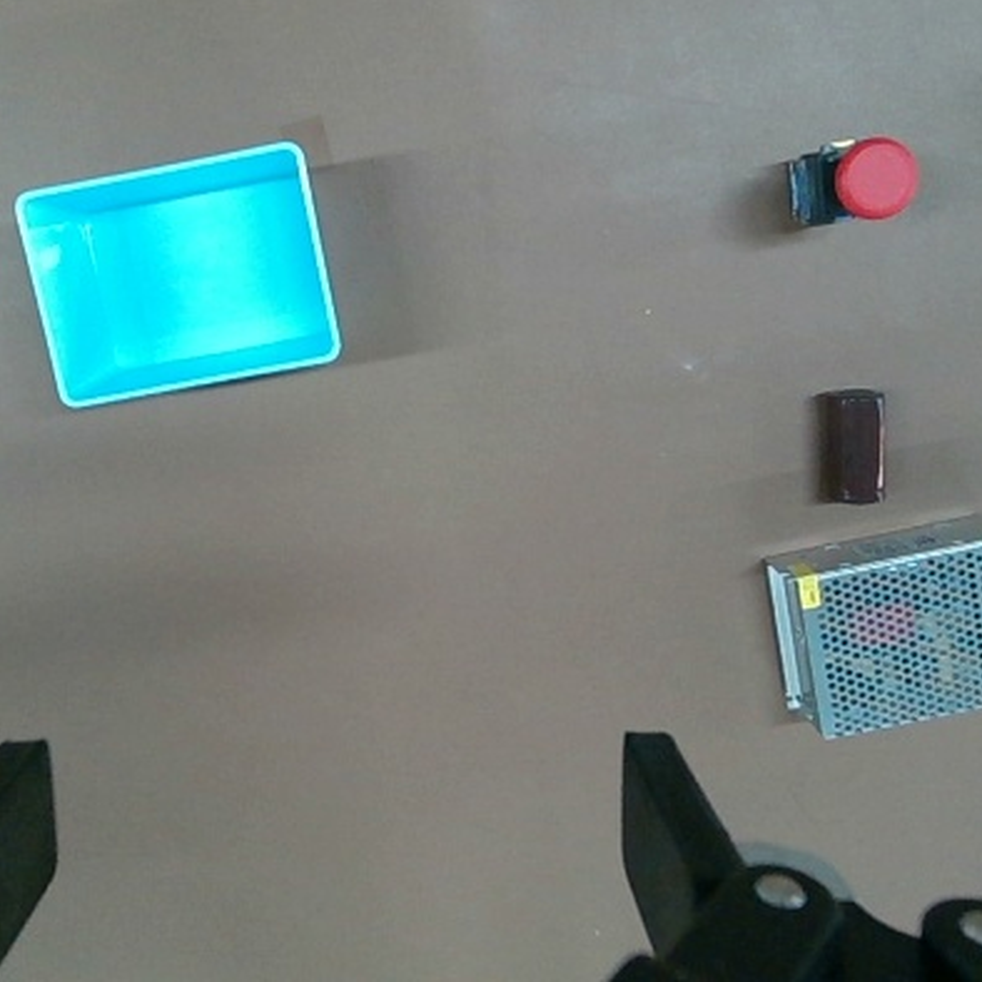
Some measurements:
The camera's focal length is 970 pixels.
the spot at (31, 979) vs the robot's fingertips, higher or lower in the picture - Lower.
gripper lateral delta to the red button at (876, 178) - Right: 0.237 m.
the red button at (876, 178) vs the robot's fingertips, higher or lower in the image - Higher.
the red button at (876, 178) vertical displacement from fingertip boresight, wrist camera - Up: 0.140 m.
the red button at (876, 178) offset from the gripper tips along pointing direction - 0.312 m.
